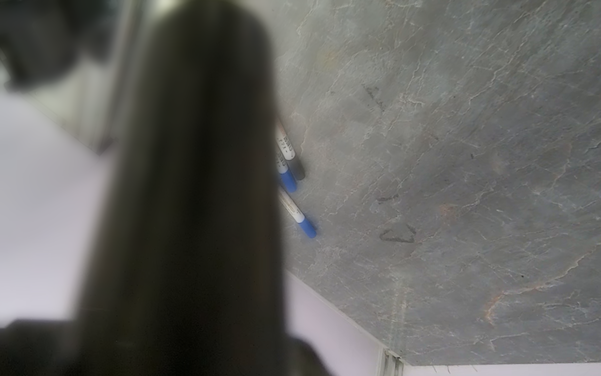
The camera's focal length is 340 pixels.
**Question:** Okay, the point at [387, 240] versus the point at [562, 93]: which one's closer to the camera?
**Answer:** point at [562, 93]

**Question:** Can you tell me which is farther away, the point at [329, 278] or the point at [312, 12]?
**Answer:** point at [329, 278]

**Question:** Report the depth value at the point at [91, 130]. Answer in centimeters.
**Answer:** 52.8

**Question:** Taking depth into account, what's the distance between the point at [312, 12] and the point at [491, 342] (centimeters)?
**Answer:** 52.3

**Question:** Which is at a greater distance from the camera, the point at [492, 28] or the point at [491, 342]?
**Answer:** point at [491, 342]

